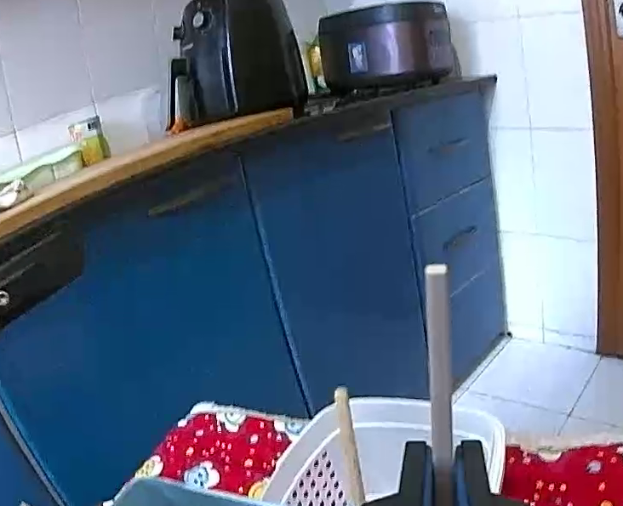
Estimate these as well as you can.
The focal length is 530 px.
<question>Work out how far the spot at pixel (8, 173) is from the camera's viewpoint. Measure in mm.</question>
<answer>935 mm</answer>
<question>How far is the spot at pixel (254, 258) to the spot at pixel (39, 106), in mm?</question>
<answer>637 mm</answer>
<question>what is distance of the spot at pixel (494, 164) to the camera
Measure in mm.</question>
<answer>1333 mm</answer>
<question>The spot at pixel (580, 96) is how far from the camera, in mm?</question>
<answer>1095 mm</answer>
